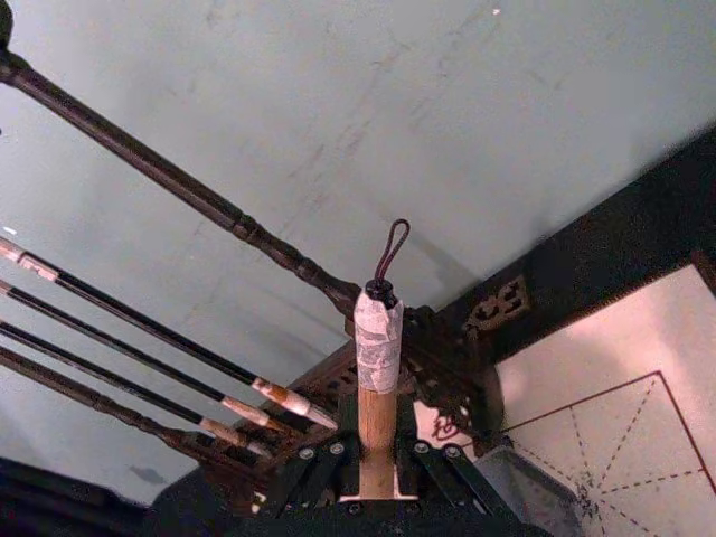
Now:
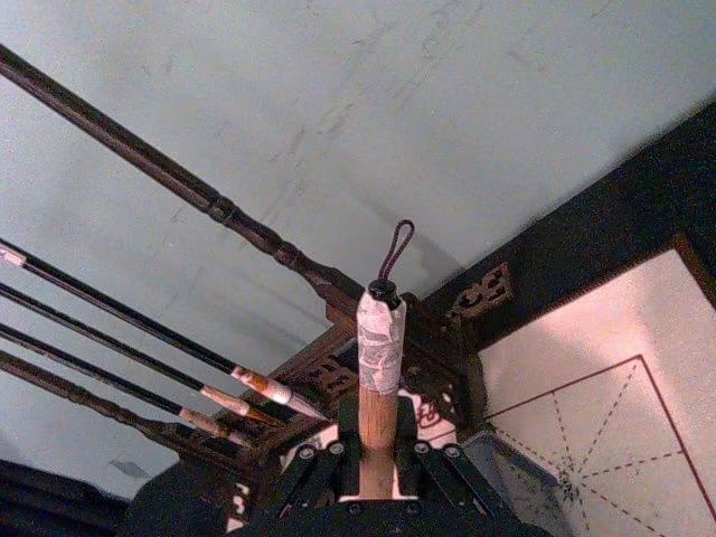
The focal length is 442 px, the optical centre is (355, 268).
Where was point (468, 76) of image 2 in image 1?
[483, 94]
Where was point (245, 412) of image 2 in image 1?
[264, 422]
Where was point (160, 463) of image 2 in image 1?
[178, 470]
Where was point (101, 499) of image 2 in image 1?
[120, 504]
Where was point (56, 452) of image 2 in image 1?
[77, 458]
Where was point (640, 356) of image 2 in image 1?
[658, 372]
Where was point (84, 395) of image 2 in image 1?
[108, 404]
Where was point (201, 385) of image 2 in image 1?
[222, 396]
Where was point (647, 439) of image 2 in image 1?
[666, 456]
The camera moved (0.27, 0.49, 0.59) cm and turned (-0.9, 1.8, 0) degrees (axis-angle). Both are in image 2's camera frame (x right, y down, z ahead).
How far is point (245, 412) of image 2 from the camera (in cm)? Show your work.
Match in image 1: (264, 422)
Lens distortion: small
Without the rotation = (264, 422) rotated by (0.9, -1.8, 0) degrees = (250, 415)
Disparity in x = 250 - 245 = 5 px, too small to triangulate
Depth ≈ 32.9 cm
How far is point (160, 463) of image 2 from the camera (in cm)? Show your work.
Match in image 1: (178, 470)
Lens distortion: small
Without the rotation = (178, 470) rotated by (0.9, -1.8, 0) degrees = (163, 464)
Disparity in x = 163 - 160 = 3 px, too small to triangulate
Depth ≈ 77.2 cm
